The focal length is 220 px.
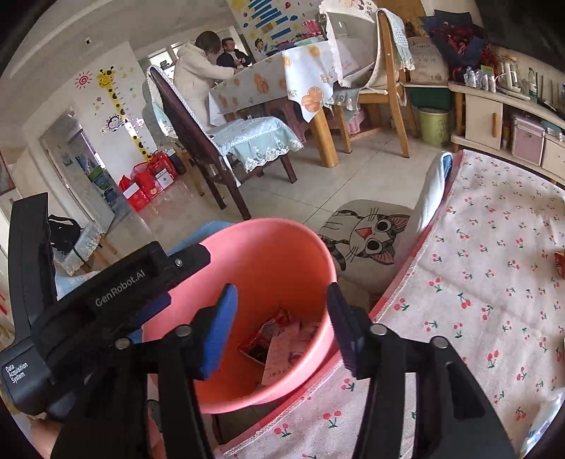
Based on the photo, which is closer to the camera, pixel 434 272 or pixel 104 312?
pixel 104 312

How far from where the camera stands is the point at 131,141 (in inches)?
88.27

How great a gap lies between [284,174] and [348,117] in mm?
611

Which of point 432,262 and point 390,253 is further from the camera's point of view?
point 390,253

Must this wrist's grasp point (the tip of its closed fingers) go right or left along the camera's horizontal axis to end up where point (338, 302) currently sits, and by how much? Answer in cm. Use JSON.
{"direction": "right", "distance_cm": 2.4}

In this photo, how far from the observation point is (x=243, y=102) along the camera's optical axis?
1390mm

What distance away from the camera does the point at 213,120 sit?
1.737 m

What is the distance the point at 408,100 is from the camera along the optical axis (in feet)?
3.524

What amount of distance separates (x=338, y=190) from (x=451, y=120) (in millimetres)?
915

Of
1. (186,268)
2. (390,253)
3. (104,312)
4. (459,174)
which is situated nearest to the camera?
(104,312)

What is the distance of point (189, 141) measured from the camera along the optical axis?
0.956 metres

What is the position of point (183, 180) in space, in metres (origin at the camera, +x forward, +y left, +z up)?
(2.390, 1.223, 0.644)

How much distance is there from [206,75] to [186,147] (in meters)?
0.955

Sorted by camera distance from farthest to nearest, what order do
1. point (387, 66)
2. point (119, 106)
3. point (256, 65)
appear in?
point (119, 106) → point (256, 65) → point (387, 66)

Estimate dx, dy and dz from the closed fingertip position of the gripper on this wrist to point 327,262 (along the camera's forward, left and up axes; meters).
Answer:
(0.053, -0.035, 0.013)

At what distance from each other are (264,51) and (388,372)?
106.06 inches

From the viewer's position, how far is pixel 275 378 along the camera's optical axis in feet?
0.757

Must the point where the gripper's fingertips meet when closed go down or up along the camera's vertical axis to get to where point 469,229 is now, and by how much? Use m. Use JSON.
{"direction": "up", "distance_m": 0.042}

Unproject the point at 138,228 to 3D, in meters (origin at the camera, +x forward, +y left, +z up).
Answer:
(1.963, 1.565, 0.058)

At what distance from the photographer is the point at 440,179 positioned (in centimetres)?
24.3

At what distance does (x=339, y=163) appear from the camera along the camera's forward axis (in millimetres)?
1320

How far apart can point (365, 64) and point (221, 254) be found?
4.012 ft

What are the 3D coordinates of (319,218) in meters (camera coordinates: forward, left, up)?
(1.020, -0.166, 0.074)

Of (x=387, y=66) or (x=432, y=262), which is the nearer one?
(x=432, y=262)

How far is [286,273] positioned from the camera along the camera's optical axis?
0.293 metres

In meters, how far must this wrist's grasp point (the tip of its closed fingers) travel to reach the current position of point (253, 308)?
0.236

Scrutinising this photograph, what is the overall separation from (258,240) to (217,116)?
1.905 m
